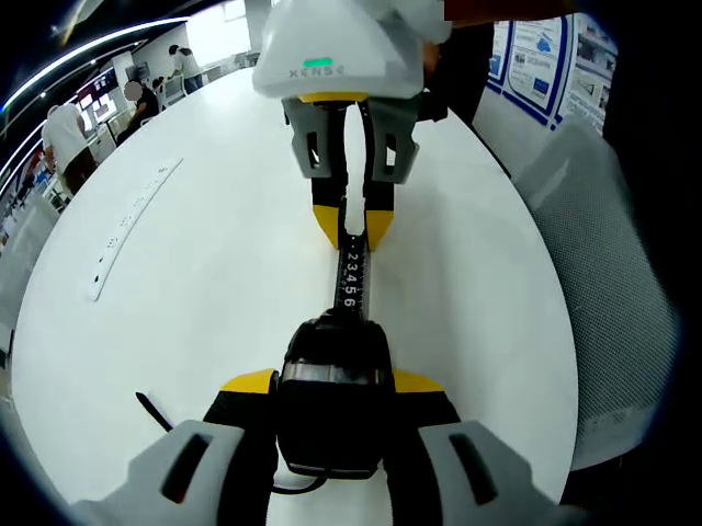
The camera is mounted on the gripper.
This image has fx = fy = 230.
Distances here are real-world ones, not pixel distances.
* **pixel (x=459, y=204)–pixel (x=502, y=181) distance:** 13.9 cm
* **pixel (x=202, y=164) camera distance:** 30.4 cm
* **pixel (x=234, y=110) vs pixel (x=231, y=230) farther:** Pixel (x=234, y=110)
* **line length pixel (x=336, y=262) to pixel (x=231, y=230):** 11.7 cm
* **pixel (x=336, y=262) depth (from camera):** 20.1 cm
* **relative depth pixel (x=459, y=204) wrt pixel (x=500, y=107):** -112.7 cm
